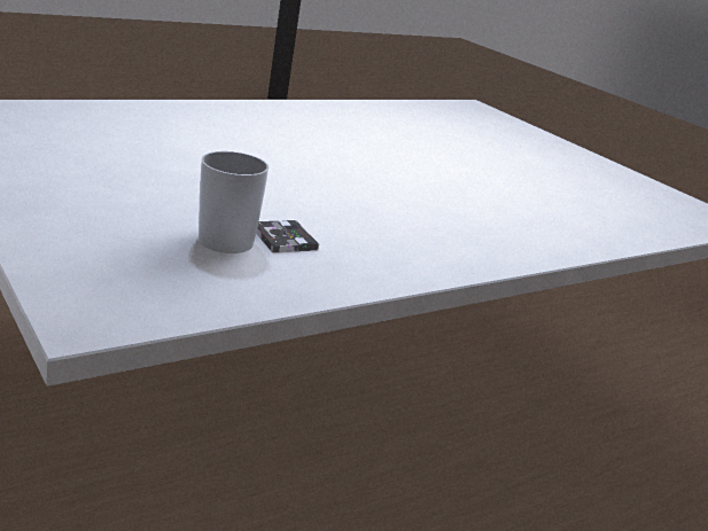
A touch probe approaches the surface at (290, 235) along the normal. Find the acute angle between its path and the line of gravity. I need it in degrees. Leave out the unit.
1
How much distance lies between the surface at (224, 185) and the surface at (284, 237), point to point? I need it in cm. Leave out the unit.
12
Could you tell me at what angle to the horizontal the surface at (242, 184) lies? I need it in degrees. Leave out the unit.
88
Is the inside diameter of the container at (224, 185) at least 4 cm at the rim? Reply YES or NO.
YES
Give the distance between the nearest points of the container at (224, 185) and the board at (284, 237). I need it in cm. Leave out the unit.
1
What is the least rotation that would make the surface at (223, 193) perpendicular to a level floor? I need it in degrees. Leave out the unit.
2
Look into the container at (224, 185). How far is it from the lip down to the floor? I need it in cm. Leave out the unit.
10
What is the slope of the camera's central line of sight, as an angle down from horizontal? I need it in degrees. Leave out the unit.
26
